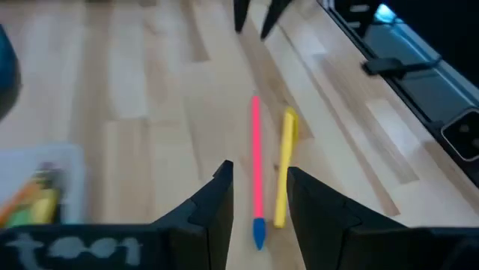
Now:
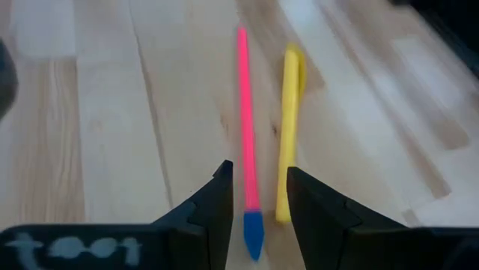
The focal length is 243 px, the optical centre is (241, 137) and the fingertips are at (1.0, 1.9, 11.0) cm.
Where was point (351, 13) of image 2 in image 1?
[335, 82]
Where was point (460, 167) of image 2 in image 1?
[409, 196]
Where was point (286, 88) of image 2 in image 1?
[284, 135]
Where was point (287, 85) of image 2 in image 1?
[285, 133]
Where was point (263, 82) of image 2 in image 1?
[269, 134]
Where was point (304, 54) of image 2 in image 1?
[298, 114]
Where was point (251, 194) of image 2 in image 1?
[258, 208]
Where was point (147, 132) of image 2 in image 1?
[192, 170]
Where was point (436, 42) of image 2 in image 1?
[398, 102]
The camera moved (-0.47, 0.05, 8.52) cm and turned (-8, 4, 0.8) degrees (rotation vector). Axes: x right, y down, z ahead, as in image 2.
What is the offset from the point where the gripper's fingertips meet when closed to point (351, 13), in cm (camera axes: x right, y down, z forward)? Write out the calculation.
Same point in image 1: (335, 82)
Lens distortion: small
Corrected for the turn = (335, 82) rotated by (8, -4, -0.8) degrees = (318, 46)
Disparity in x = 318 - 351 = -33 px
Pixels from centre = 318 - 241 = 77 px
Depth = (focal length * move right - pixels from centre * move ahead) / disparity = (243 * (-0.47) - 77 * 8.52) / (-33) = (-114.21 - 656.04) / (-33) = -770.25 / (-33) = 23.3 cm
Right of the camera ≈ 10.7 cm
Down from the camera ≈ -12.0 cm
From the fingertips = (right, down, depth) - fingertips = (10.7, -12.0, 23.3) - (1.0, 1.9, 11.0) = (9.7, -13.9, 12.3) cm
Between the fingers? no
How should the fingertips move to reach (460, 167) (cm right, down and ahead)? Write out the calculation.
Same point in image 1: (409, 196)
Lens distortion: small
Corrected for the turn = (409, 196) rotated by (8, -4, -0.8) degrees = (382, 157)
Disparity in x = 382 - 460 = -78 px
Pixels from centre = 382 - 241 = 141 px
Depth = (focal length * move right - pixels from centre * move ahead) / disparity = (243 * (-0.47) - 141 * 8.52) / (-78) = (-114.21 - 1201.32) / (-78) = -1315.53 / (-78) = 16.9 cm
Right of the camera ≈ 15.5 cm
Down from the camera ≈ 2.1 cm
From the fingertips = (right, down, depth) - fingertips = (15.5, 2.1, 16.9) - (1.0, 1.9, 11.0) = (14.5, 0.2, 5.9) cm
Between the fingers? no
